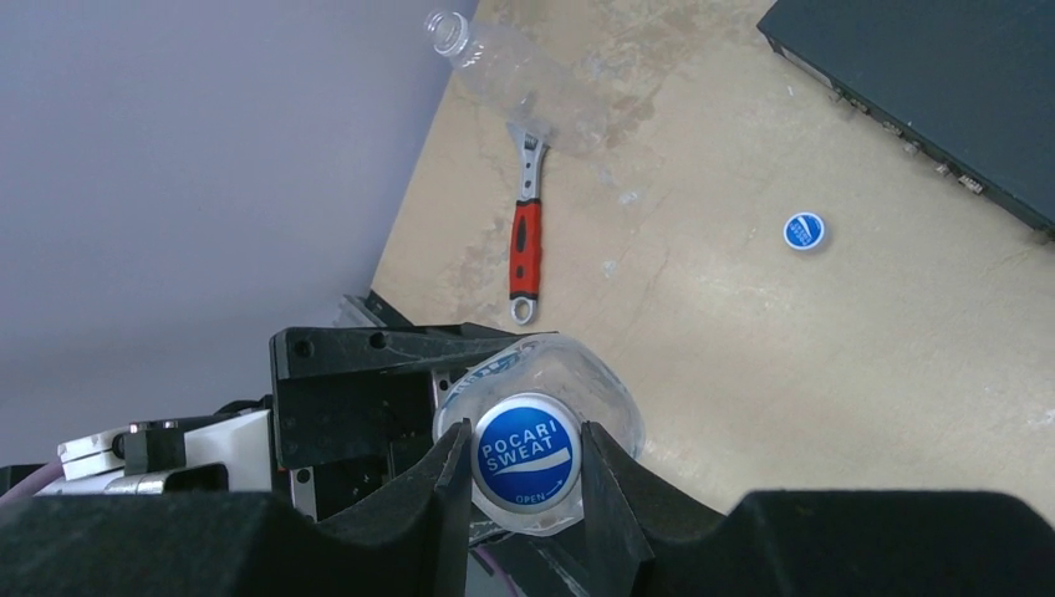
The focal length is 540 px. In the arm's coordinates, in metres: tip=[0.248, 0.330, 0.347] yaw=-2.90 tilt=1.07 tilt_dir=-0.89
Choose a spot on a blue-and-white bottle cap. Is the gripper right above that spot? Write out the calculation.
Blue-and-white bottle cap: pixel (525, 434)
Where the gripper would land: (804, 414)
Gap right in the image ≈ 0.012 m, after correcting for the viewing angle (in raw pixels, the point is left of the landing spot)
Gap up in the image ≈ 0.001 m
Image right, in the arm's axes = (cos(yaw), sin(yaw)) = (cos(-2.90), sin(-2.90)) = (-0.971, -0.239)
Image up, in the arm's axes = (-sin(yaw), cos(yaw)) = (0.239, -0.971)
Move = gap right * image right + gap up * image up = 0.012 * (-0.971, -0.239) + 0.001 * (0.239, -0.971) = (-0.011, -0.004) m
Goal = tip + move = (0.248, 0.330) + (-0.011, -0.004) = (0.237, 0.326) m
Distance to move = sqrt((-0.011)^2 + (-0.004)^2) = 0.012 m
Lined up (within 0.02 m)? 0.012 < 0.02, so yes
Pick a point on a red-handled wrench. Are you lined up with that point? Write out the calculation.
Red-handled wrench: pixel (525, 245)
Where the gripper would land: (804, 414)
Gap right in the image ≈ -0.252 m
Gap up in the image ≈ 0.175 m
Image right, in the arm's axes = (cos(yaw), sin(yaw)) = (cos(-2.90), sin(-2.90)) = (-0.971, -0.239)
Image up, in the arm's axes = (-sin(yaw), cos(yaw)) = (0.239, -0.971)
Move = gap right * image right + gap up * image up = -0.252 * (-0.971, -0.239) + 0.175 * (0.239, -0.971) = (0.287, -0.110) m
Goal = tip + move = (0.248, 0.330) + (0.287, -0.110) = (0.535, 0.220) m
Distance to move = sqrt(0.287^2 + (-0.110)^2) = 0.307 m
Lined up (within 0.02 m)? 0.307 >= 0.02, so no
